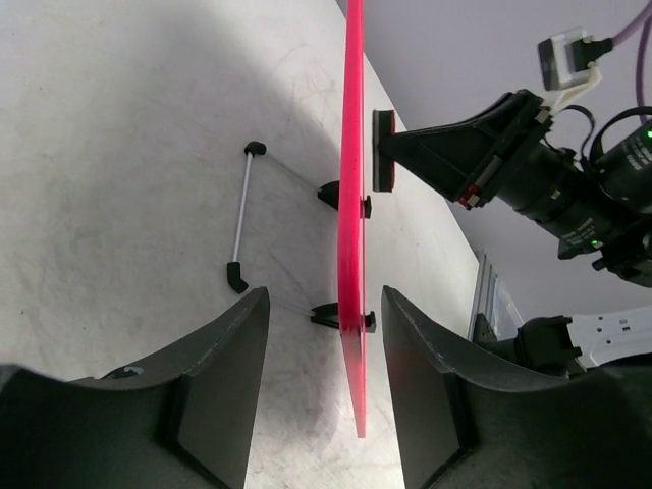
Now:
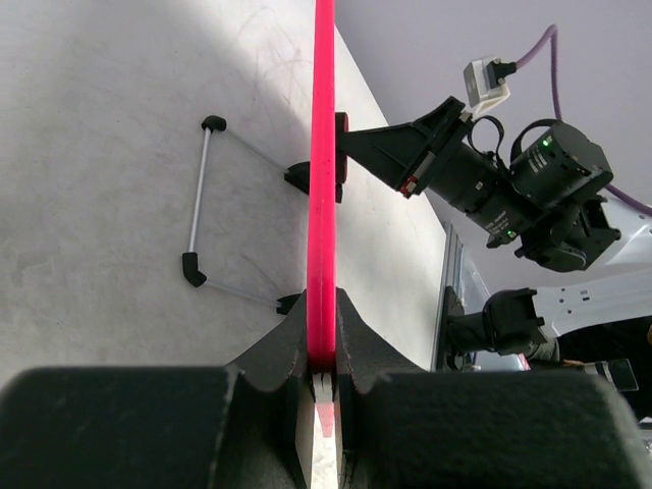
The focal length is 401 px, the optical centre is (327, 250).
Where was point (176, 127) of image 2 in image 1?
[217, 138]
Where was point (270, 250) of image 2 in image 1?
[297, 253]
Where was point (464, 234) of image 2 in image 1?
[498, 265]
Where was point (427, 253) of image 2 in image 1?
[458, 278]
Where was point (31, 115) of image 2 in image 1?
[97, 118]
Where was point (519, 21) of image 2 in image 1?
hidden
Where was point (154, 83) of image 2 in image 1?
[200, 99]
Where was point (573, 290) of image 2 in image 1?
[611, 319]
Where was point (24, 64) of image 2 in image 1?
[97, 78]
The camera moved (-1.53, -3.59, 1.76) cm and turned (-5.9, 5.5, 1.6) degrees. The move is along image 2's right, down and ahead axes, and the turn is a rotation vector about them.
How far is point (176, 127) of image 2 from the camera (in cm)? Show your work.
Same point in image 1: (217, 138)
Lens distortion: small
Without the rotation = (217, 138) rotated by (5.9, -5.5, -1.6) degrees = (166, 91)
Shift in y = 91 - 127 = -36 px
Pixels from centre = 91 - 250 = -159 px
Depth = (focal length × move down - pixels from centre × move ahead) / shift = (401 × (-3.59) - (-159) × 1.76) / (-36) = (-1439.59 - (-279.84)) / (-36) = -1159.75 / (-36) = 32.2 cm
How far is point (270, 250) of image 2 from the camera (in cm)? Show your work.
Same point in image 1: (297, 253)
Lens distortion: small
Without the rotation = (297, 253) rotated by (5.9, -5.5, -1.6) degrees = (257, 213)
Shift in y = 213 - 250 = -37 px
Pixels from centre = 213 - 250 = -37 px
Depth = (focal length × move down - pixels from centre × move ahead) / shift = (401 × (-3.59) - (-37) × 1.76) / (-37) = (-1439.59 - (-65.12)) / (-37) = -1374.47 / (-37) = 37.1 cm
